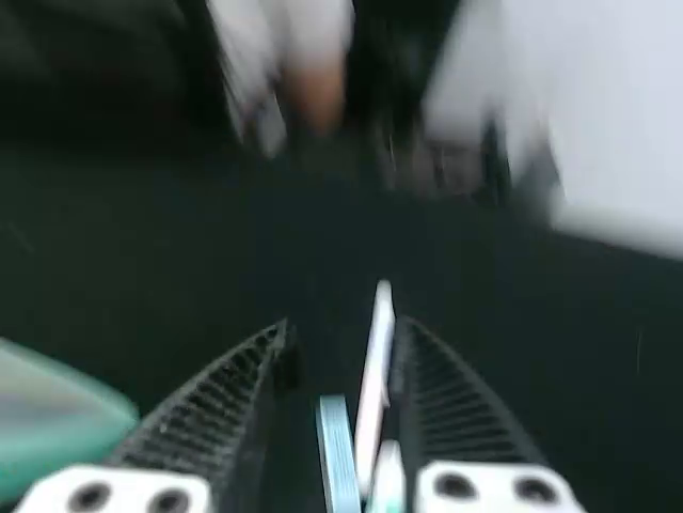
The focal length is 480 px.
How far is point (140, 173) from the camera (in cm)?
41.4
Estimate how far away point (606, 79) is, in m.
0.951
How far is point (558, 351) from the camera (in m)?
0.356
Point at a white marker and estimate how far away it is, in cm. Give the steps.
Location: (374, 401)
Endpoints: (359, 491), (390, 289)
Size in pixels = √((390 − 359)² + (491 − 289)²) = 204 px
Physical size ≈ 14.2 cm
Distance = focal length × physical size ÷ size in pixels = 480 × 14.2 ÷ 204 = 33.4 cm
